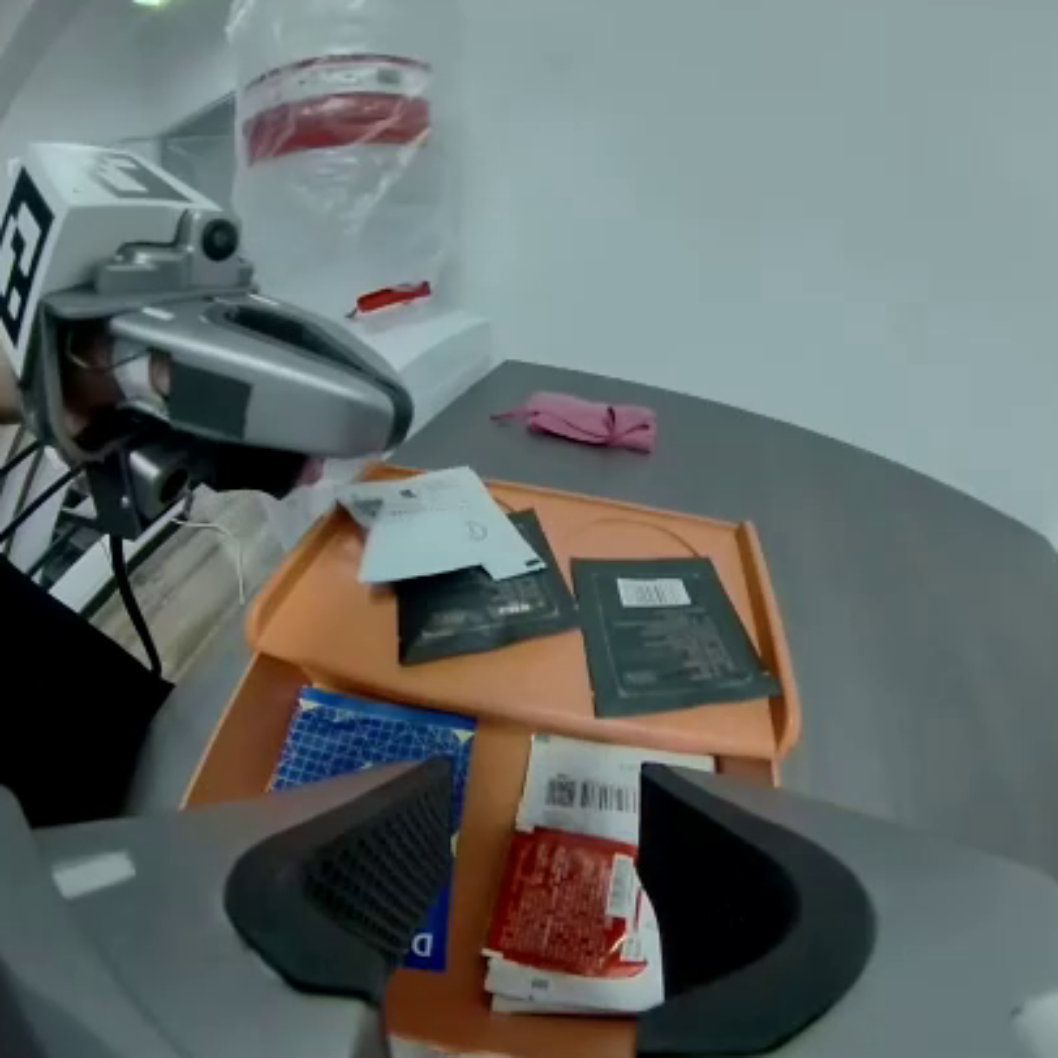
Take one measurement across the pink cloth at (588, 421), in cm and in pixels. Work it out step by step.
True size ≈ 17.1 cm
Edge pixels: (513, 408), (654, 433)
Size in pixels = √((654 − 513)² + (433 − 408)²) = 143 px
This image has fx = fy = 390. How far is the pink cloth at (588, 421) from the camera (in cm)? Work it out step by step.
Depth = focal length × true size ÷ size in pixels = 390 × 17.1 ÷ 143 = 46.6 cm
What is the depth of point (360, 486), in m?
0.21
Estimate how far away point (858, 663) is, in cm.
25.6
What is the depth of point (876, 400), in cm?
49.3
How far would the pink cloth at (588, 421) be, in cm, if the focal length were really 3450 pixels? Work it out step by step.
Depth = focal length × true size ÷ size in pixels = 3450 × 17.1 ÷ 143 = 412.6 cm
